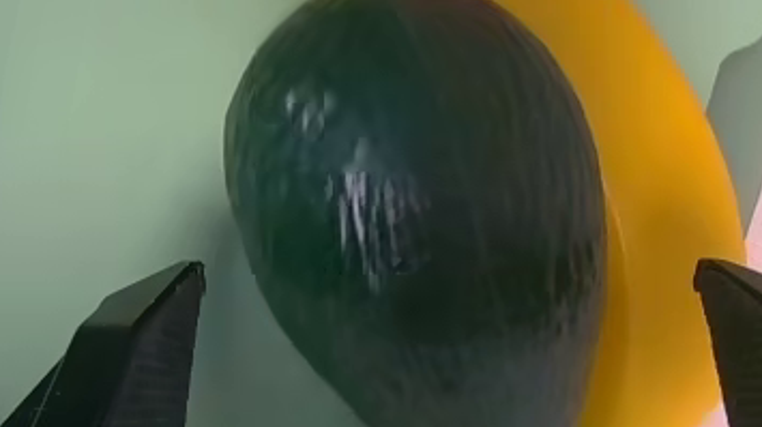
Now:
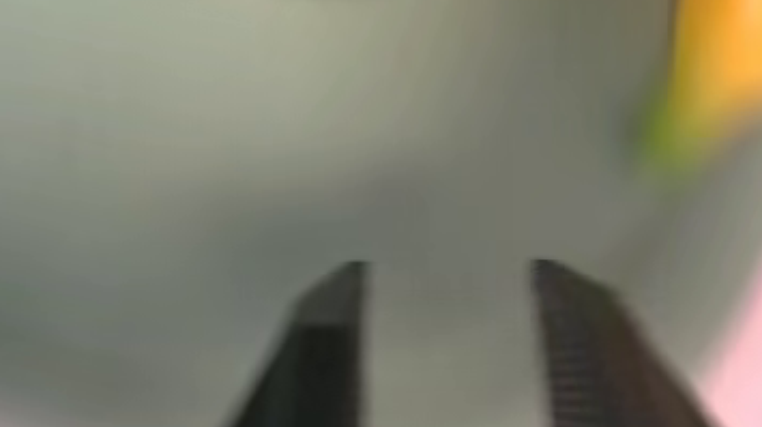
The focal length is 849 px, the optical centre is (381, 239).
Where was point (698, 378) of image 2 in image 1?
out of view
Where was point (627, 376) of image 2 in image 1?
on the gripper
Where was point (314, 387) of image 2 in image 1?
on the gripper
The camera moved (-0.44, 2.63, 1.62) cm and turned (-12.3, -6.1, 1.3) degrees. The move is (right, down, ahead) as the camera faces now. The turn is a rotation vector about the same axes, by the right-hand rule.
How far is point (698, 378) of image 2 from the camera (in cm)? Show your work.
Match in image 1: out of view, so can't triangulate
Estimated depth ≈ 17.7 cm
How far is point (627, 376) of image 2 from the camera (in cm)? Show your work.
Match in image 1: it moves with the camera, so can't triangulate
Estimated depth ≈ 10.0 cm
